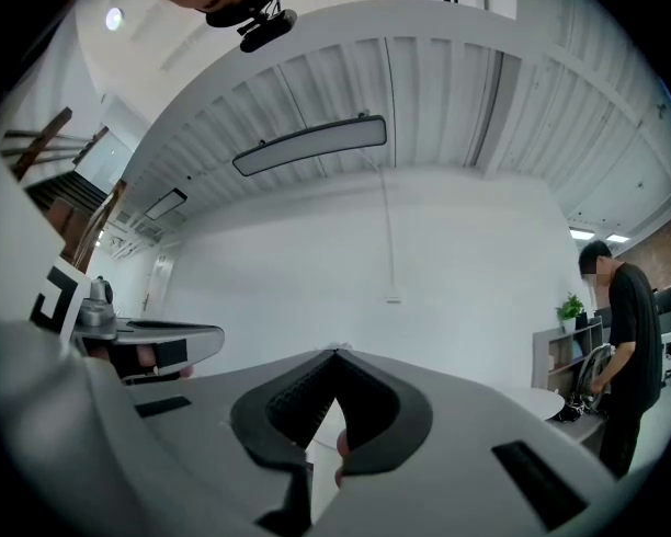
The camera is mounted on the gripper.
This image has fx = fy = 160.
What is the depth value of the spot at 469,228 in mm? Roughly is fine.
1060 mm from the camera.
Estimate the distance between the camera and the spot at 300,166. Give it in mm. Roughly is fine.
Approximately 1536 mm.
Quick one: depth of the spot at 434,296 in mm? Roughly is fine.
Maybe 974 mm.
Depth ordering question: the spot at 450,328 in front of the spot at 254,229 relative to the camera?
yes
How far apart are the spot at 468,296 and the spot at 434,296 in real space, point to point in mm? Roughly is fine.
roughly 241 mm
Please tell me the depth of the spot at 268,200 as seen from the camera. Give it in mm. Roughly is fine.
Roughly 1771 mm.
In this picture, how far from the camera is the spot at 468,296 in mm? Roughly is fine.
The depth is 909 mm.
